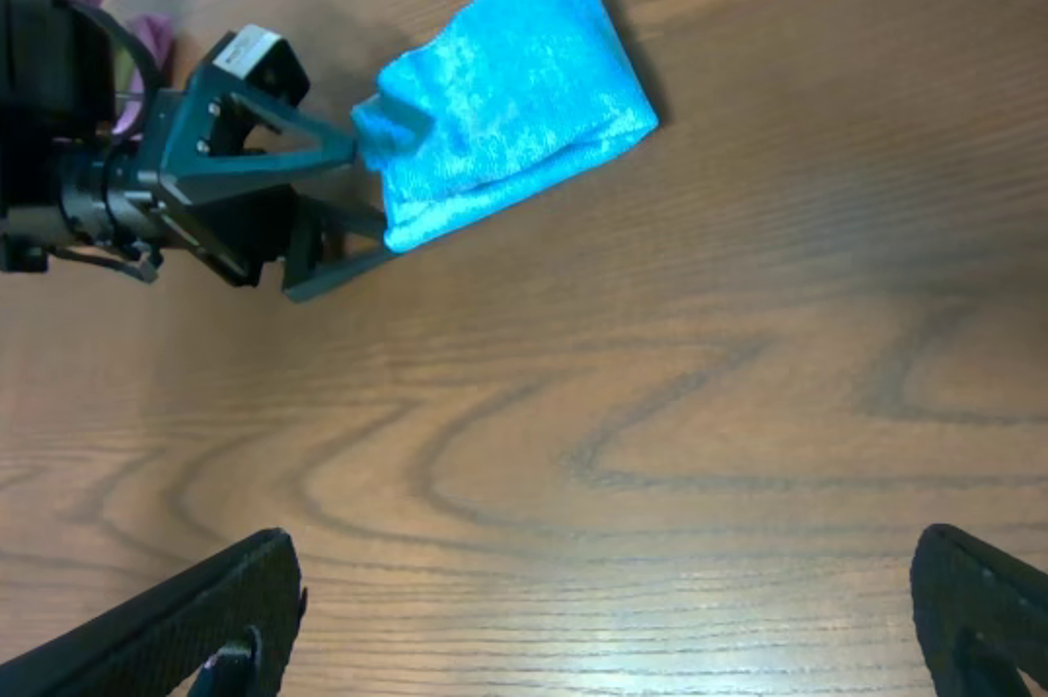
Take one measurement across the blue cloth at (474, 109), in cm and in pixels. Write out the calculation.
Actual size ≈ 15.9 cm
Opposite edges: (364, 160), (619, 44)
Apparent size = √((619 - 364)² + (160 - 44)²) = 280 px
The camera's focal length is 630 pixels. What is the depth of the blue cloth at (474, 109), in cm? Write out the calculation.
Depth = focal length · actual size / apparent size = 630 · 15.9 / 280 = 35.8 cm
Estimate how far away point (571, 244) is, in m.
0.335
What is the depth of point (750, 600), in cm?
26.2
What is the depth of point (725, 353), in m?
0.288
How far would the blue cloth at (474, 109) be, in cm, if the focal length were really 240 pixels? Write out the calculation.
Depth = focal length · actual size / apparent size = 240 · 15.9 / 280 = 13.6 cm
